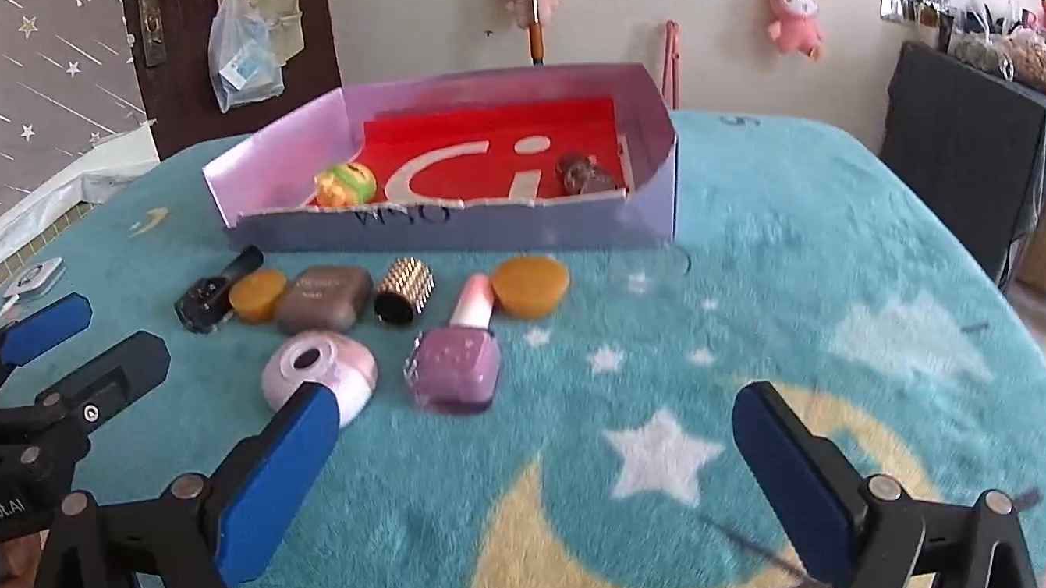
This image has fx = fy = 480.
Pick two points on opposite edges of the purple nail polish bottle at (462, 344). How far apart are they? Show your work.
Real size ≈ 3.4 cm
Opposite edges: (415, 344), (497, 344)
Apparent size = 497 − 415 = 82 px
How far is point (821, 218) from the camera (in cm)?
28.2
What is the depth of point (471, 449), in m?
0.167
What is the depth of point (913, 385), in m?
0.155
